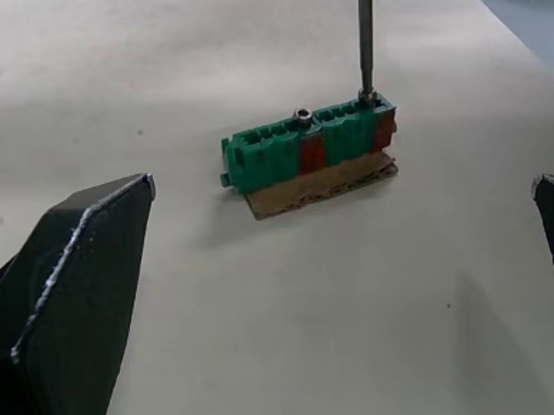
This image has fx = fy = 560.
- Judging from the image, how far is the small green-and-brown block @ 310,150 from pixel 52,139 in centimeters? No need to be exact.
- 8cm
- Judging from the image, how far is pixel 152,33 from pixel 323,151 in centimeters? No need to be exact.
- 9cm
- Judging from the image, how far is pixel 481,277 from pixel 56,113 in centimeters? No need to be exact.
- 13cm
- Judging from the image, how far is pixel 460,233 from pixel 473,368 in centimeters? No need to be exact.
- 3cm
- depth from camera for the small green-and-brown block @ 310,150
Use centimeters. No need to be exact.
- 15cm
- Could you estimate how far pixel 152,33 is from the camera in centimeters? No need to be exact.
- 20cm
